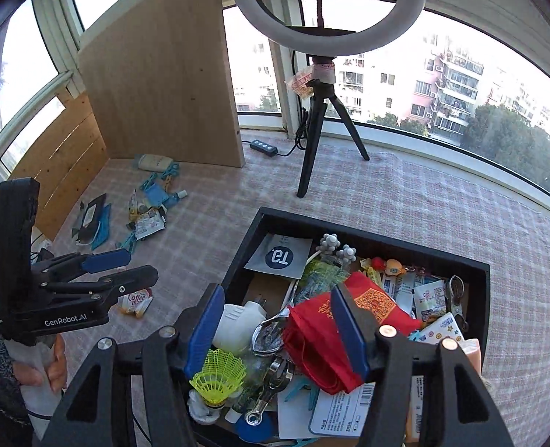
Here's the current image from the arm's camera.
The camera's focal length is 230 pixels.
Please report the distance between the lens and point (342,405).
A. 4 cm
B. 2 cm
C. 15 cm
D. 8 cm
C. 15 cm
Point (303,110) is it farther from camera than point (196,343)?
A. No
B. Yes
B. Yes
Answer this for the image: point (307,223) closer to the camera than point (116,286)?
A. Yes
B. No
B. No
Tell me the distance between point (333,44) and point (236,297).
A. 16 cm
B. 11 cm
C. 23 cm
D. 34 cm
D. 34 cm
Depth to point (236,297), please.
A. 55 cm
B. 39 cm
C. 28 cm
C. 28 cm
